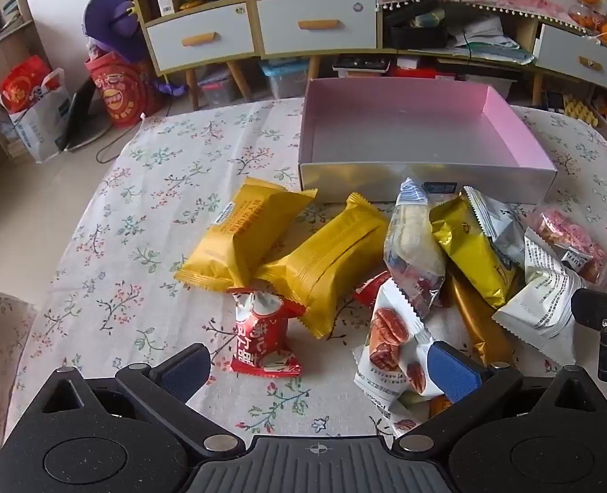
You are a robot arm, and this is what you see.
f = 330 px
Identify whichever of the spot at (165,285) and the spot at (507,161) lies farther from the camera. The spot at (507,161) sits farther back.
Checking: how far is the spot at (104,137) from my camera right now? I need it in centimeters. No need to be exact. 119 cm.
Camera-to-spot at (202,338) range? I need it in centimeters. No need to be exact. The spot at (202,338) sits about 24 cm away.
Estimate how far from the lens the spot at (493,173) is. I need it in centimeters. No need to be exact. 26 cm, roughly.
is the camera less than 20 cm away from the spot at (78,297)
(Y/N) N
